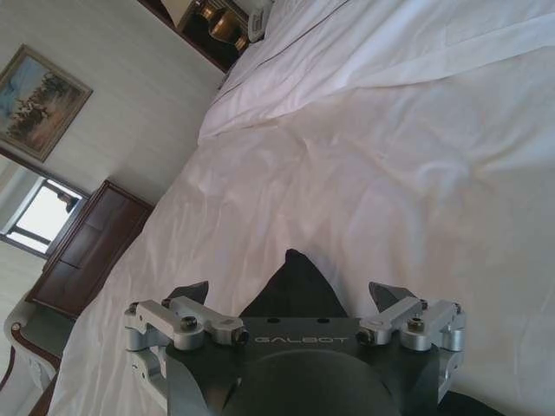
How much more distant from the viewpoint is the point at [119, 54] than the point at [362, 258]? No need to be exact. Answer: 279 centimeters.
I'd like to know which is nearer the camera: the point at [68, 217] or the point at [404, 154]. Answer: The point at [404, 154].
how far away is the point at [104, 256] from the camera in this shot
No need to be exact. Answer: 287 centimeters.
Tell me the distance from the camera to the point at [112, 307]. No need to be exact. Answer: 111 centimeters.
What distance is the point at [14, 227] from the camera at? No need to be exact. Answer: 299 centimeters.
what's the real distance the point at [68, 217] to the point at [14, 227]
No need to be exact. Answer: 42 centimeters.
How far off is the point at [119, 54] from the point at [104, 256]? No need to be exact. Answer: 187 centimeters.
